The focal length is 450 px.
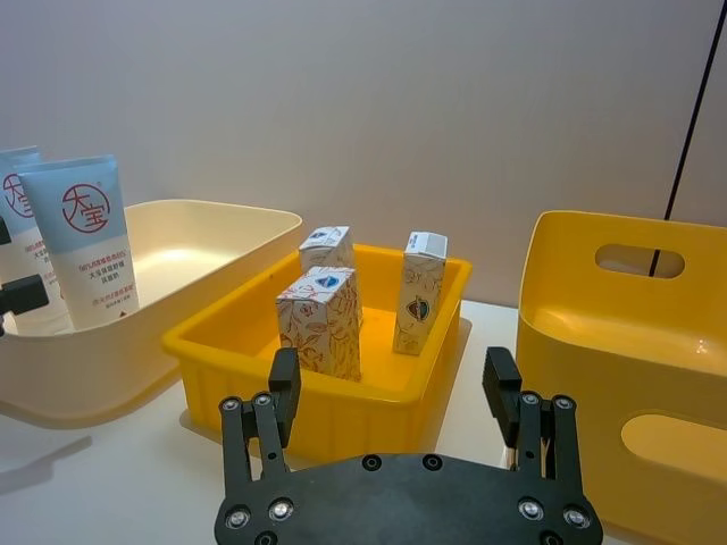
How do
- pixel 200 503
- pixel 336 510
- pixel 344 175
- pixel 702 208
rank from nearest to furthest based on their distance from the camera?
pixel 336 510 → pixel 200 503 → pixel 702 208 → pixel 344 175

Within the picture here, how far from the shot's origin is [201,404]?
31.2 cm

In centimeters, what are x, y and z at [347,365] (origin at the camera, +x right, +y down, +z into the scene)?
(-1.4, 6.9, 33.4)

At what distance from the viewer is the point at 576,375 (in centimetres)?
22.0

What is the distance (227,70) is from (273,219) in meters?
0.188

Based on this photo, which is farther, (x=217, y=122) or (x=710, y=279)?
(x=217, y=122)

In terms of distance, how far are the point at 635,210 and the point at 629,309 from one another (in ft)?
0.341

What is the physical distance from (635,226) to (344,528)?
0.445 metres

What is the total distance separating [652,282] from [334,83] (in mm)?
397

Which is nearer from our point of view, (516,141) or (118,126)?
(516,141)

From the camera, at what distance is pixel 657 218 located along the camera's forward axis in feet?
1.429

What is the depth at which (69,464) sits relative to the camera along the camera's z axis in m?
0.289

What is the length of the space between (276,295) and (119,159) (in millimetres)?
410

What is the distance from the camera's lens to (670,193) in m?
0.424

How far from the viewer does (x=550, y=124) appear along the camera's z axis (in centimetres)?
43.9

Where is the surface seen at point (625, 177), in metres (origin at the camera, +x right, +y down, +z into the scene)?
(0.254, -0.093, 0.433)

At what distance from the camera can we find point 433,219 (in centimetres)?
51.5

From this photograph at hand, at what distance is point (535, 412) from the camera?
0.143 meters

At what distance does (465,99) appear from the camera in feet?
1.501

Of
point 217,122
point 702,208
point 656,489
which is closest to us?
point 656,489

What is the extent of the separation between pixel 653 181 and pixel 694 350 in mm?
171

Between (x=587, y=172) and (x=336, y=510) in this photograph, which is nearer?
(x=336, y=510)

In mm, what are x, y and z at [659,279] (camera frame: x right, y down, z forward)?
(297, 8, 446)
